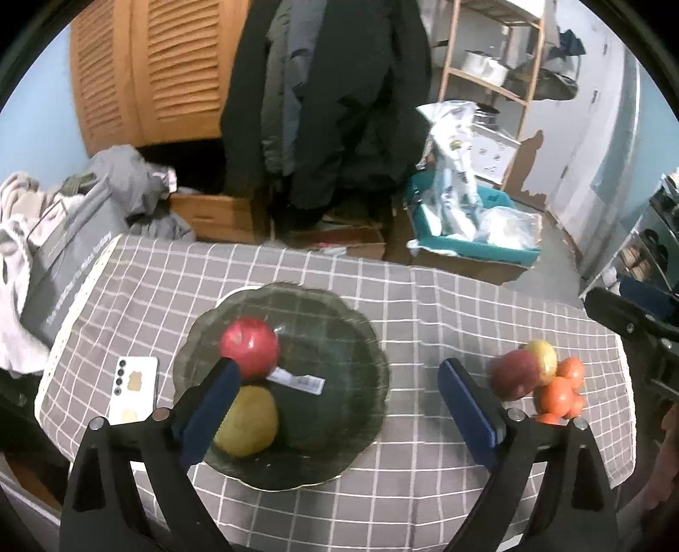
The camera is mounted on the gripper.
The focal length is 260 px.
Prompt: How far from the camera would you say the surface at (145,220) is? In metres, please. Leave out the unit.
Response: 0.632

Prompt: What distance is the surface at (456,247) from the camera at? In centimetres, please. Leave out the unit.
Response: 52.3

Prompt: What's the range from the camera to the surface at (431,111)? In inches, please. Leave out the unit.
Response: 15.9

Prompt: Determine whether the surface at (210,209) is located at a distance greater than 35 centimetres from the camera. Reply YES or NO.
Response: YES

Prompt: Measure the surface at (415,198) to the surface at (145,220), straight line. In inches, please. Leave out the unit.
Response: 31.1

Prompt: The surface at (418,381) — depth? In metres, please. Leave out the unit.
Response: 0.286

